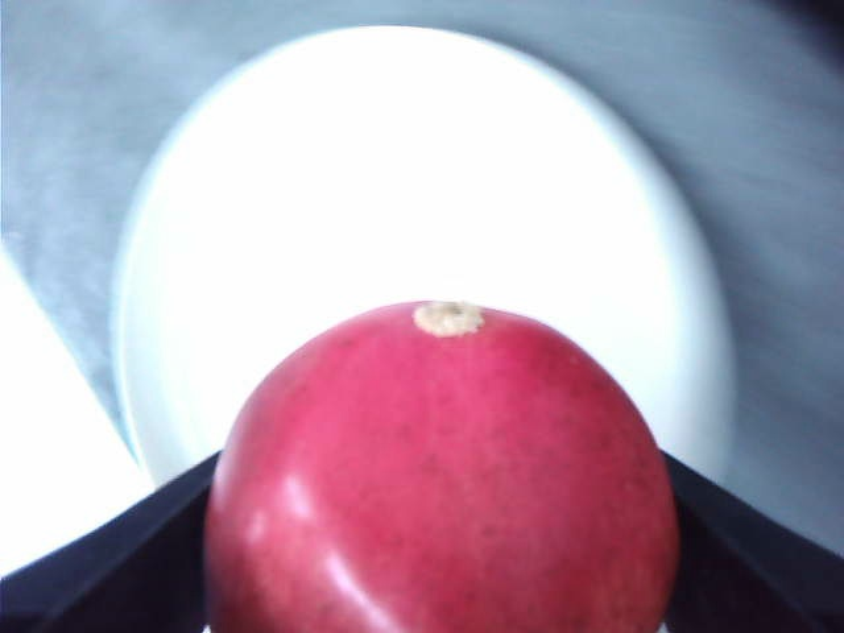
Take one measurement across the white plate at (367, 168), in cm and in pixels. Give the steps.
Real size ≈ 19.6 cm
Opposite edges: (124, 255), (705, 252)
Apparent size = √((705 − 124)² + (255 − 252)²) = 581 px
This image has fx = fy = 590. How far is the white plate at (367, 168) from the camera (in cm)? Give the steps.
Depth = focal length × real size / apparent size = 590 × 19.6 / 581 = 19.9 cm
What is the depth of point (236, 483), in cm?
7.3
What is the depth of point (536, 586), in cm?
6.2
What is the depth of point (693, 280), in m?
0.180
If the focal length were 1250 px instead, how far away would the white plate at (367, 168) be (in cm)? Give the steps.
Depth = focal length × real size / apparent size = 1250 × 19.6 / 581 = 42.2 cm
